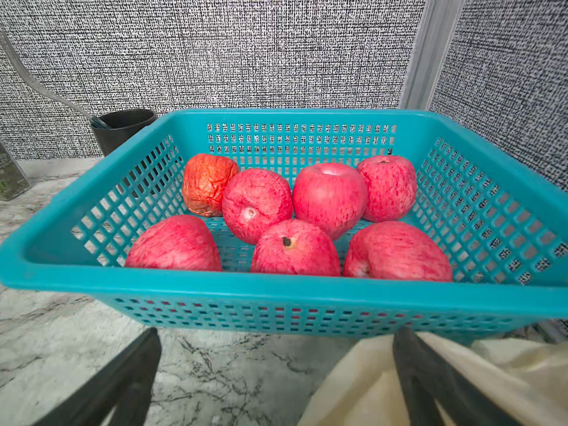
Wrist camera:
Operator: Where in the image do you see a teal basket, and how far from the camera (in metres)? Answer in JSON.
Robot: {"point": [292, 291], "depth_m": 0.113}
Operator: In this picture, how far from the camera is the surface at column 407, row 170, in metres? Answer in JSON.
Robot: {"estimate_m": 0.270}
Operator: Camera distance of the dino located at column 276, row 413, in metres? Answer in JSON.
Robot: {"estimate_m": null}
